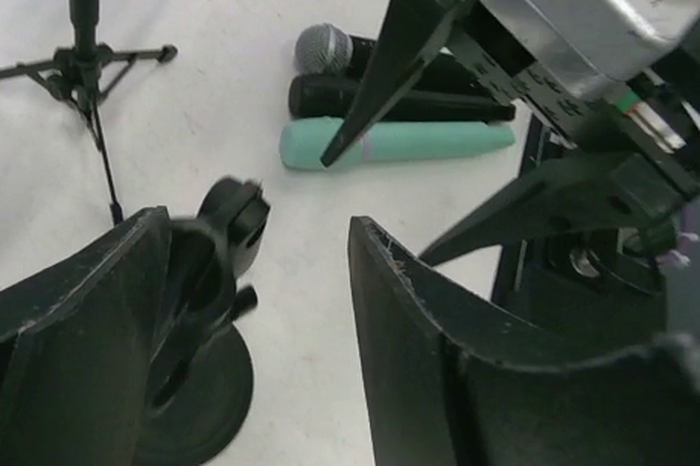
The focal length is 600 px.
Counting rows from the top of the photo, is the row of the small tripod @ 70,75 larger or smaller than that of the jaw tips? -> The row number is smaller for the small tripod @ 70,75.
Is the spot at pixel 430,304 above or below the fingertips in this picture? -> The spot at pixel 430,304 appears below the fingertips in the picture.
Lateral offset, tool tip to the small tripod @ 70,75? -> Lining my fingers up with the small tripod @ 70,75 takes a sideways move of 143 millimeters to the left.
